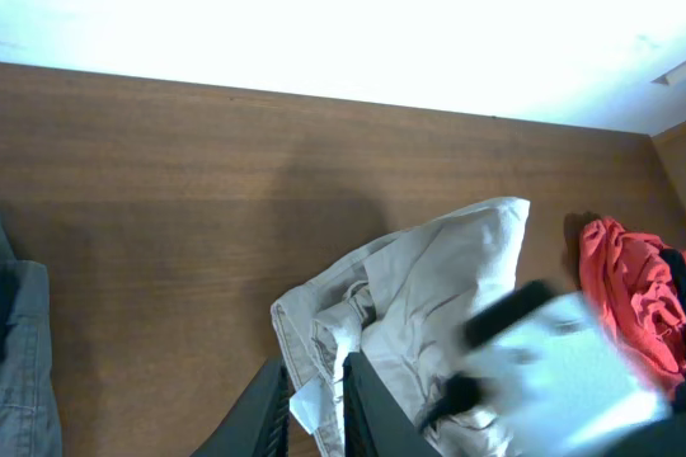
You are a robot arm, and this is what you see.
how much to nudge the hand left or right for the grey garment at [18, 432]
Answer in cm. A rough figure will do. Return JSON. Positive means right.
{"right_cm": -20}
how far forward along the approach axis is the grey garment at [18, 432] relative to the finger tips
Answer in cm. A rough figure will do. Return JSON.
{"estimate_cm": 11}
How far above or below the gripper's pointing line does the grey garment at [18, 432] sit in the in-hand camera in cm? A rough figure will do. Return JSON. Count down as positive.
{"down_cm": 17}
